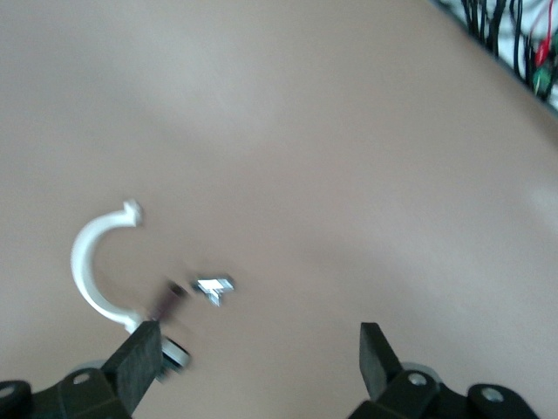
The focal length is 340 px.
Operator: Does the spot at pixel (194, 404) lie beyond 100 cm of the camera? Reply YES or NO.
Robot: NO
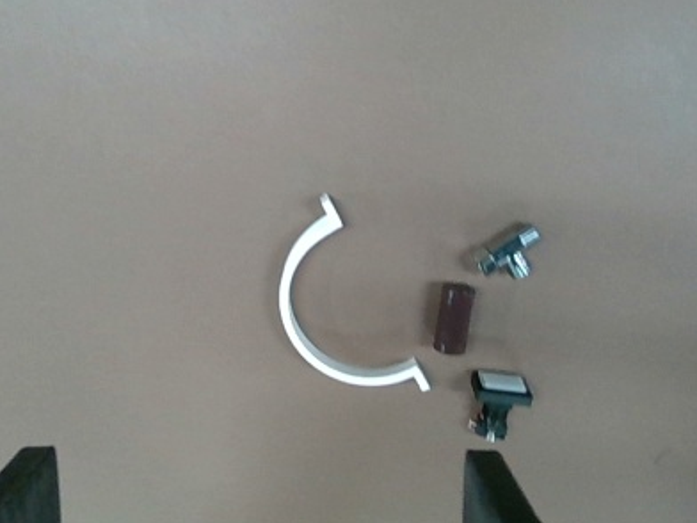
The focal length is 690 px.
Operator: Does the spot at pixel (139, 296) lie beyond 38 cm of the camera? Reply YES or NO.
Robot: YES
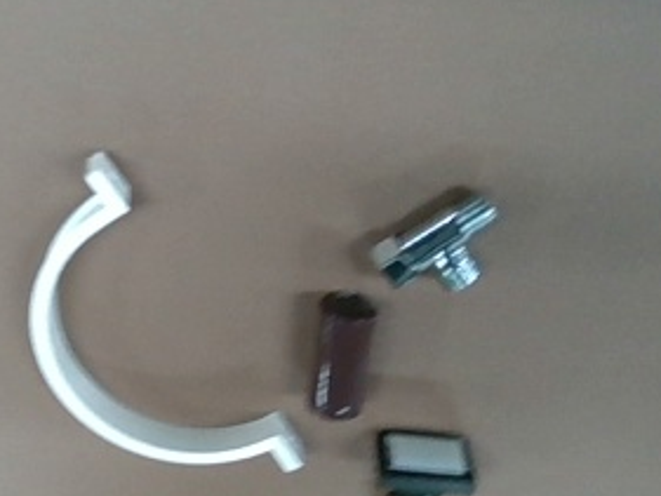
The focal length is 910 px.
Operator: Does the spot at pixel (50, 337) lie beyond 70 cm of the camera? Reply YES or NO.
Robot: NO
